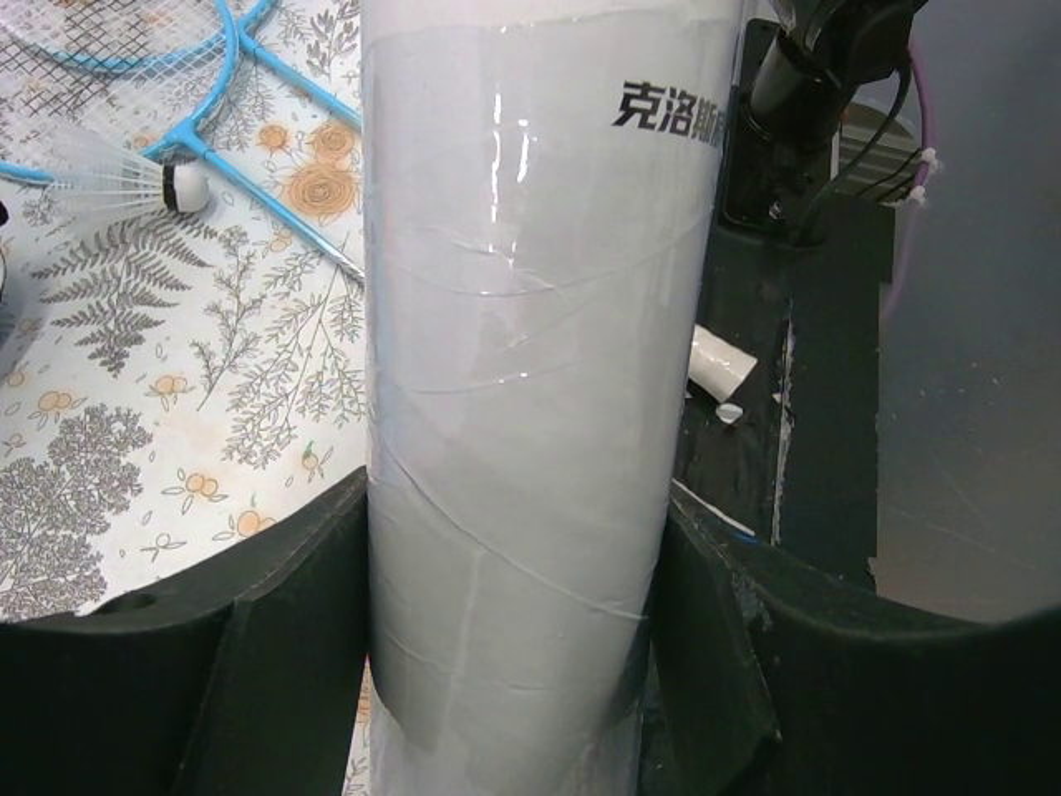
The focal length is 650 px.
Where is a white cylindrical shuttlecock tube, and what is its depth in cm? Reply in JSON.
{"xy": [542, 133], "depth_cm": 8.1}
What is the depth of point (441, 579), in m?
0.101
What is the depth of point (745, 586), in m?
0.082
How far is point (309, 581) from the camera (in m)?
0.097
